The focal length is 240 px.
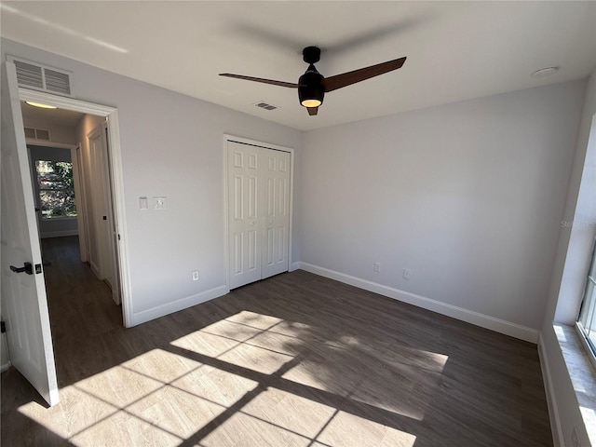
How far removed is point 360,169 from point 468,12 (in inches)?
89.0

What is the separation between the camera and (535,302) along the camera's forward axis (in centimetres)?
247

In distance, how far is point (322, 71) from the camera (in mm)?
2174

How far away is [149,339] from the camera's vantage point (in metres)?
2.41

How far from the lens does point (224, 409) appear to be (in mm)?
1688

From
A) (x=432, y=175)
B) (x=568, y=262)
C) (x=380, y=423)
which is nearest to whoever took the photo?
(x=380, y=423)

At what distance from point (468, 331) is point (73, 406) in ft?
11.7

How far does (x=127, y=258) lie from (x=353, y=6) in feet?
9.38

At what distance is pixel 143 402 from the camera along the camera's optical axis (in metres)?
1.71

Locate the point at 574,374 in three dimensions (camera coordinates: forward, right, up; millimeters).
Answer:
(1408, 1599, -876)

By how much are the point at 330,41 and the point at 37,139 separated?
496 cm

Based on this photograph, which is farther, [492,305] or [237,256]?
[237,256]

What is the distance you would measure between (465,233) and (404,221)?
2.27 ft

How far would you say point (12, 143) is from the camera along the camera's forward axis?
1.45 meters

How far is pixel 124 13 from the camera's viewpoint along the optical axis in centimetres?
149

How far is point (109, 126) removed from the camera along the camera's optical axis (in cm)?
235

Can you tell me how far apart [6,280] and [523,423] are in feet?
12.6

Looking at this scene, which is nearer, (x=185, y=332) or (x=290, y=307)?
(x=185, y=332)

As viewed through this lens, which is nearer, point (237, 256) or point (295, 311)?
point (295, 311)

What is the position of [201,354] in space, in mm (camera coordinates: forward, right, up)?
(2225, -882, -1197)

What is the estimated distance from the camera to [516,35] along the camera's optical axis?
5.18ft

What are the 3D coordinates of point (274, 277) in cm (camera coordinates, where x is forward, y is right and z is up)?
(419, -41, -92)

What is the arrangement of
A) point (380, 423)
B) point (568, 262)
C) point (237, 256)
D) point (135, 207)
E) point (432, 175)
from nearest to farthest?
point (380, 423) → point (568, 262) → point (135, 207) → point (432, 175) → point (237, 256)
